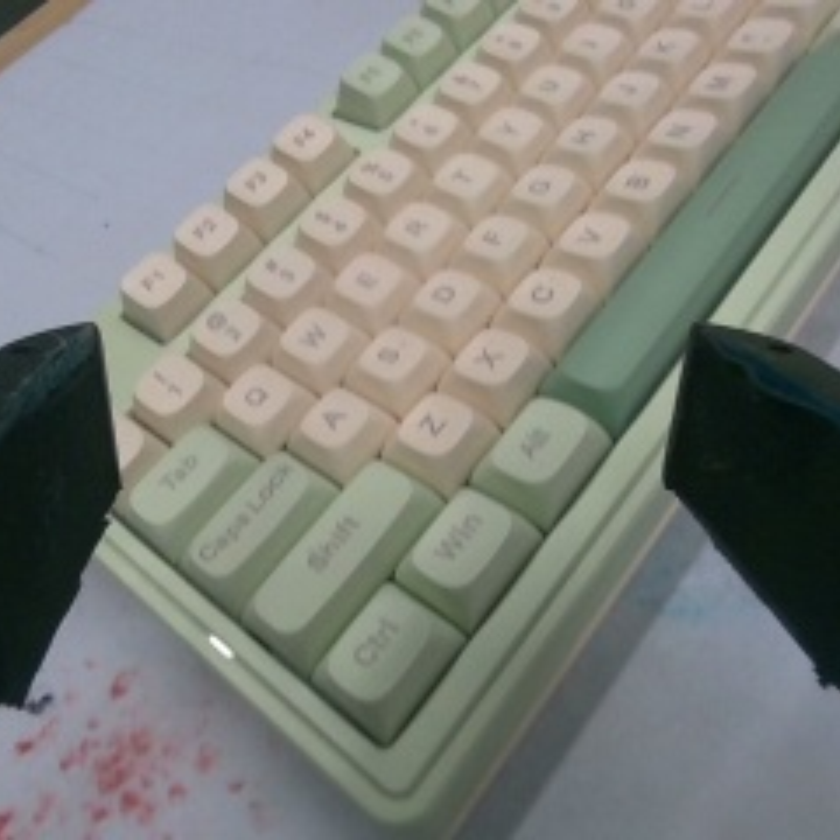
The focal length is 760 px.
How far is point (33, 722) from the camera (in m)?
0.17
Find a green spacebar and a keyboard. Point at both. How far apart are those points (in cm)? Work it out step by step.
Green spacebar: at (624, 351), depth ~ 14.8 cm
Keyboard: at (586, 173), depth ~ 17.9 cm
Gap across the image ~ 4.5 cm
Depth gap = 17.9 - 14.8 = 3.1 cm
Straight-line distance = sqrt(gap across the image**2 + depth gap**2) = sqrt(4.5**2 + 3.1**2) = 5.5 cm
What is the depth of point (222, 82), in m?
0.31
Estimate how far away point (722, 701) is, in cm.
13.3
